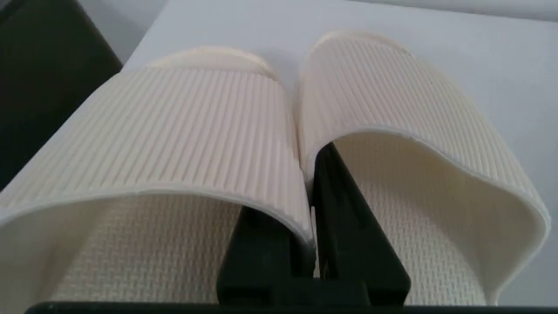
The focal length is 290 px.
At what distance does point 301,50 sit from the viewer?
31.8 centimetres

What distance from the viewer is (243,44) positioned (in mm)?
339

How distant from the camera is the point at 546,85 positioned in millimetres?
274
